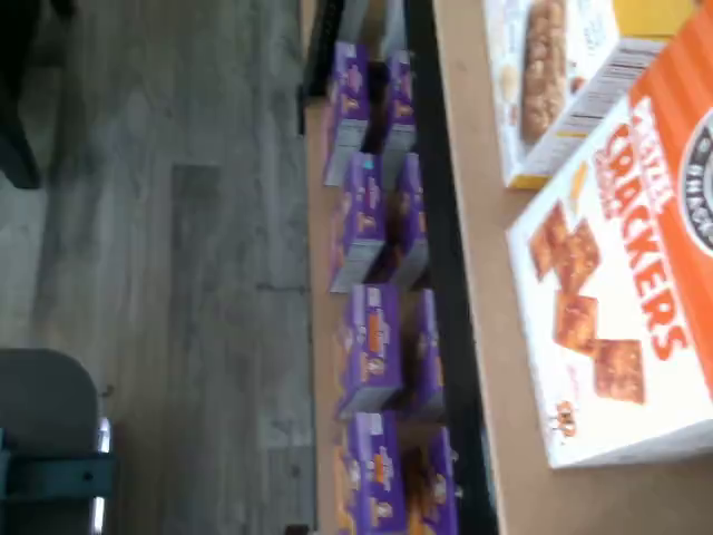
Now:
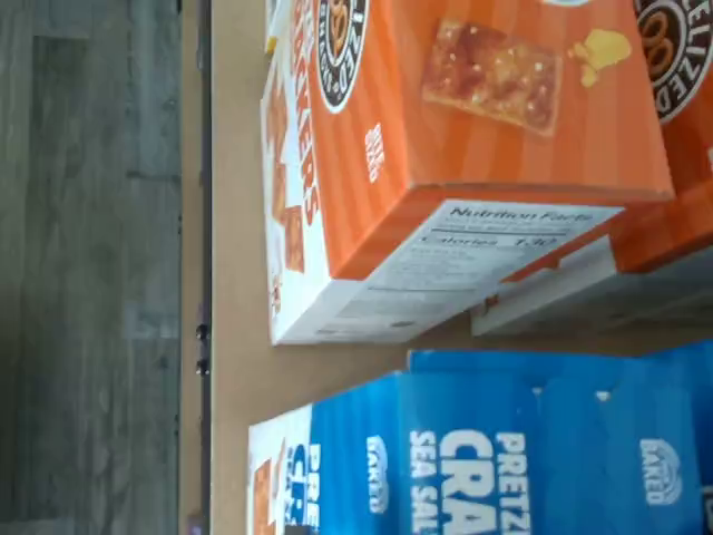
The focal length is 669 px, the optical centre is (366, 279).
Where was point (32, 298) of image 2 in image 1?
[174, 408]
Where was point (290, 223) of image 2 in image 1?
[607, 353]
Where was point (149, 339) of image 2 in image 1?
[282, 447]
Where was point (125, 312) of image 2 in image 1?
[259, 421]
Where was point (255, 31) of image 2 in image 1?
[494, 170]
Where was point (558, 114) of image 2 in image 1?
out of view
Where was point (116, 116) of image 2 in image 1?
[247, 234]
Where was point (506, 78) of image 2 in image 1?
out of view
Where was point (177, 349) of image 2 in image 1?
[311, 456]
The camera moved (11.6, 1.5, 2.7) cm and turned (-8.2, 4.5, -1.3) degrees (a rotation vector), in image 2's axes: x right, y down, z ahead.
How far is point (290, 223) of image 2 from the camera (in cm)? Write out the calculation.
Same point in image 1: (607, 353)
Lens distortion: small
Corrected for the turn = (607, 353) rotated by (8.2, -4.5, 1.3) degrees = (547, 261)
Parallax in x = 547 - 290 = 257 px
Pixels from centre = 547 - 366 = 181 px
Depth = (focal length * move right - pixels from centre * move ahead) / parallax = (669 * 11.6 - 181 * 2.7) / 257 = (7760.4 - 488.7) / 257 = 7271.7 / 257 = 28.3 cm
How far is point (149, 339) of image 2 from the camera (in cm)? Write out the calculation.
Same point in image 1: (282, 447)
Lens distortion: small
Corrected for the turn = (282, 447) rotated by (8.2, -4.5, 1.3) degrees = (228, 347)
Parallax in x = 228 - 149 = 79 px
Pixels from centre = 228 - 366 = -138 px
Depth = (focal length * move right - pixels from centre * move ahead) / parallax = (669 * 11.6 - (-138) * 2.7) / 79 = (7760.4 - (-372.6)) / 79 = 8133 / 79 = 102.9 cm
